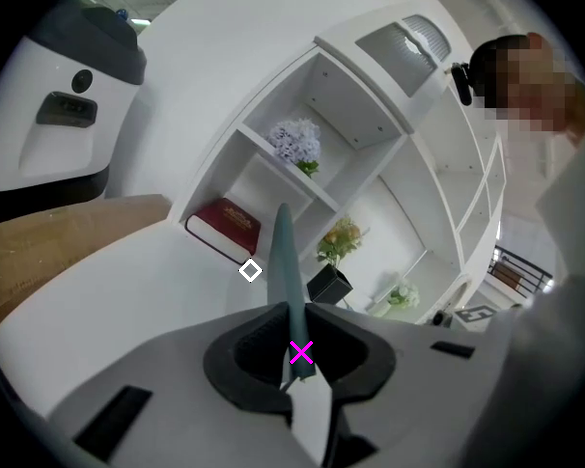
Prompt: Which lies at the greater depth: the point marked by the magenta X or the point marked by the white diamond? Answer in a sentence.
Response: From the camera's viewpoint, the farther of the point marked by the magenta X and the point marked by the white diamond is the point marked by the white diamond.

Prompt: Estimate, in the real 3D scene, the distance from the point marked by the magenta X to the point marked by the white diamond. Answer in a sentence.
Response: The point marked by the magenta X and the point marked by the white diamond are 283 millimetres apart.

